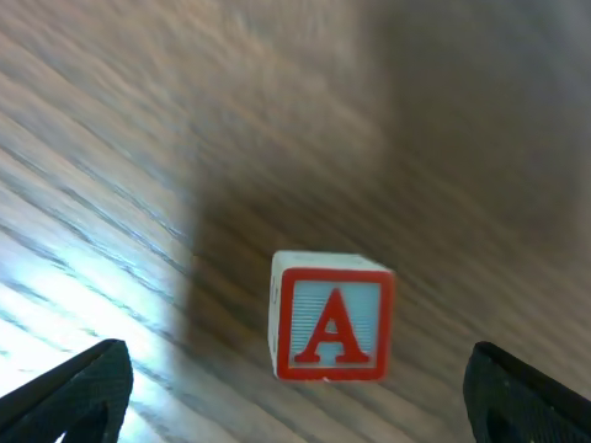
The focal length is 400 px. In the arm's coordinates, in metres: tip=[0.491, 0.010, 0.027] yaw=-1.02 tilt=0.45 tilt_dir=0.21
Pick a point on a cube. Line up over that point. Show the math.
Cube: pixel (331, 332)
Where the gripper would land: (287, 355)
Offset right in the picture ≈ 0.011 m
Offset up in the picture ≈ 0.005 m
Picture right, in the arm's axes = (cos(yaw), sin(yaw)) = (cos(-1.02), sin(-1.02)) = (0.523, -0.852)
Picture up, in the arm's axes = (-sin(yaw), cos(yaw)) = (0.852, 0.523)
Move = offset right × picture right + offset up × picture up = 0.011 × (0.523, -0.852) + 0.005 × (0.852, 0.523) = (0.010, -0.007) m
Goal = tip + move = (0.491, 0.010) + (0.010, -0.007) = (0.501, 0.003) m
Distance to move = √(0.010² + (-0.007)²) = 0.012 m
Lined up to begin with (within 0.02 m)? 0.012 < 0.02, so yes
